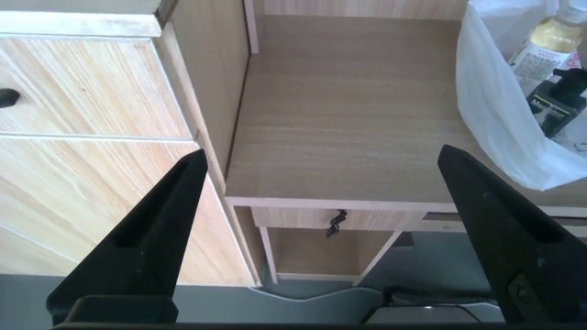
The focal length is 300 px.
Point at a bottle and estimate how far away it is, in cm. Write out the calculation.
Pixel: (553, 40)
Endpoints: (535, 27), (566, 58)
Span in the image = √((566 − 535)² + (58 − 27)²) = 44 px
True span ≈ 6.4 cm
Depth = focal length × true span / span in the image = 300 × 6.4 / 44 = 43.6 cm
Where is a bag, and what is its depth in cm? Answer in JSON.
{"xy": [543, 163], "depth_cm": 38.9}
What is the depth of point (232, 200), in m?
0.446
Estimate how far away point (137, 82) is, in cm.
27.5
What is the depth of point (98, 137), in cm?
34.7
